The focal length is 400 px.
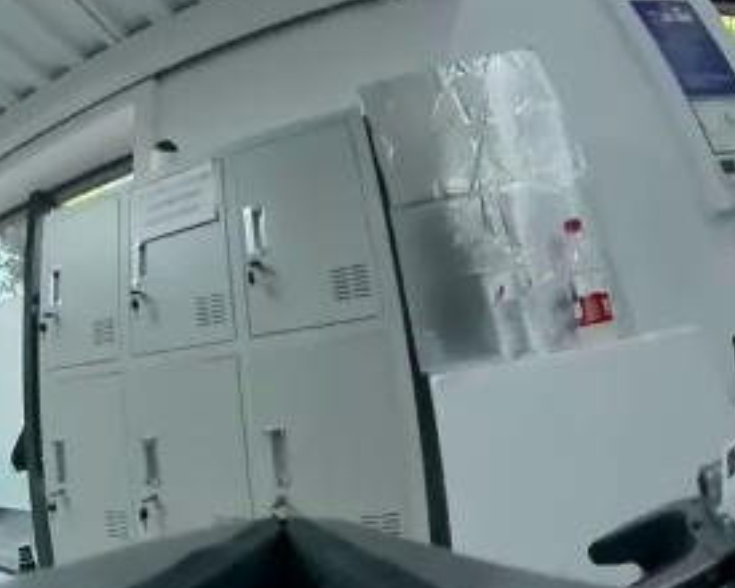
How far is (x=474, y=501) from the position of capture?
0.598 metres

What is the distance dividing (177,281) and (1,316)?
190.5 centimetres

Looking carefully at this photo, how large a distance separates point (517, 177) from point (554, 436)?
20.09 inches

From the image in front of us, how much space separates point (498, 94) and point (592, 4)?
0.972 meters

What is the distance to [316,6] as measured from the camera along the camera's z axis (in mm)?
1415

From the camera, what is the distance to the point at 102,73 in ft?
4.695

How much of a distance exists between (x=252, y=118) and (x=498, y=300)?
1.113 meters

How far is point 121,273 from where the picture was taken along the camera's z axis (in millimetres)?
817

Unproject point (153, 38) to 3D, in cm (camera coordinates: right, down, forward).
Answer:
(-85.3, -112.4, 142.7)

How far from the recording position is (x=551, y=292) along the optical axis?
2.489 ft

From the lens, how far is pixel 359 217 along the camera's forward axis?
30.49 inches

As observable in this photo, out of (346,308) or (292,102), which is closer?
(346,308)

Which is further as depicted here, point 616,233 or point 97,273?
point 616,233

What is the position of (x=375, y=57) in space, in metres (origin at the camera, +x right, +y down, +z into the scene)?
(0.055, -0.848, 1.376)

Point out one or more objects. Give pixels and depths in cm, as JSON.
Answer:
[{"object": "lockers", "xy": [255, 364], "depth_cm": 73.6}]

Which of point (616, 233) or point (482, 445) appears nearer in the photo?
point (482, 445)

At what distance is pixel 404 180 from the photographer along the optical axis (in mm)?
867

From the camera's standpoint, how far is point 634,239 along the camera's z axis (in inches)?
44.97
